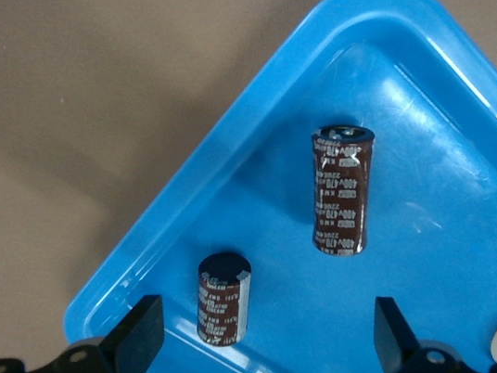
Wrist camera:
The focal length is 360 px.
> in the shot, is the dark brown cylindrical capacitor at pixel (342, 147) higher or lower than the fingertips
In the shot, the dark brown cylindrical capacitor at pixel (342, 147) appears higher than the fingertips.
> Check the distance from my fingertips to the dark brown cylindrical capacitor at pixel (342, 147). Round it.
3in in a straight line.
